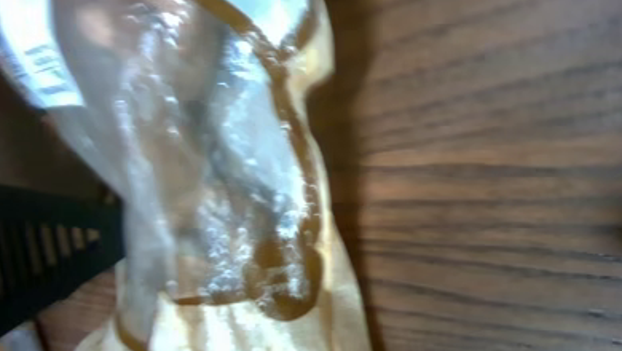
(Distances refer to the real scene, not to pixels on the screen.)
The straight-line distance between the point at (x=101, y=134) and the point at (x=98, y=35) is 2.9cm.
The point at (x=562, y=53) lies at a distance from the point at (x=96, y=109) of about 12.2cm.
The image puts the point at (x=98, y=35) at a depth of 14.2cm.
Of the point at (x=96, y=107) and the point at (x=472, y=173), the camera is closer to the point at (x=472, y=173).
